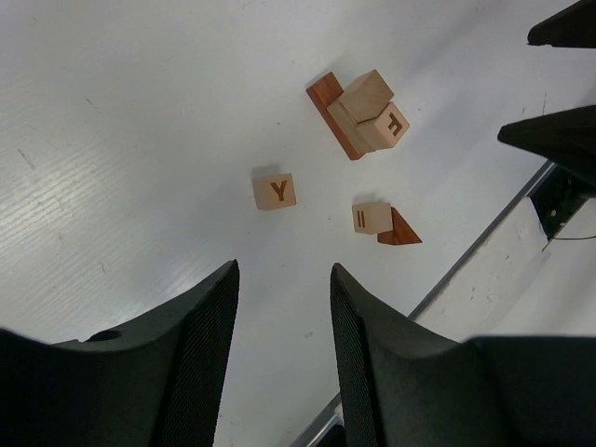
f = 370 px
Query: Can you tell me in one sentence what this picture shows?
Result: Dark gripper fingers reach over a pale tabletop where a few small wooden blocks, some marked with letters, are scattered about.
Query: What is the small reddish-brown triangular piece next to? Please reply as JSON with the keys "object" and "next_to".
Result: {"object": "reddish-brown triangular piece", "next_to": "tan lettered cube"}
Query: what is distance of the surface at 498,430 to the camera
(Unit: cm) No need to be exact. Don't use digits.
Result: Three centimetres
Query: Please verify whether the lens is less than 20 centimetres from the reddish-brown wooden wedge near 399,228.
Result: No
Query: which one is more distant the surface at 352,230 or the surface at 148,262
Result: The surface at 352,230
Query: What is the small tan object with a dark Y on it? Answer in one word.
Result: Block
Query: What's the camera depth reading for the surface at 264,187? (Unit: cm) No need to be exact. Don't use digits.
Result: Thirty-three centimetres
